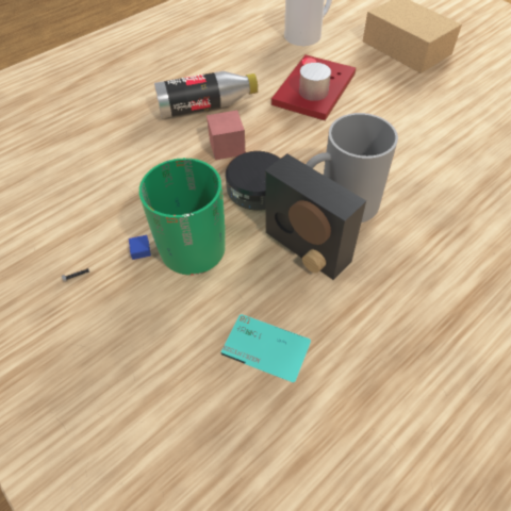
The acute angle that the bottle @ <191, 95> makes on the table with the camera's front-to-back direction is 76 deg.
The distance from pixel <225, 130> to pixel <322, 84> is 18.1 cm.
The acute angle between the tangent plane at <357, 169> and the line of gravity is 0 deg.
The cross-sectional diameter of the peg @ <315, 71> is 4.7 cm.
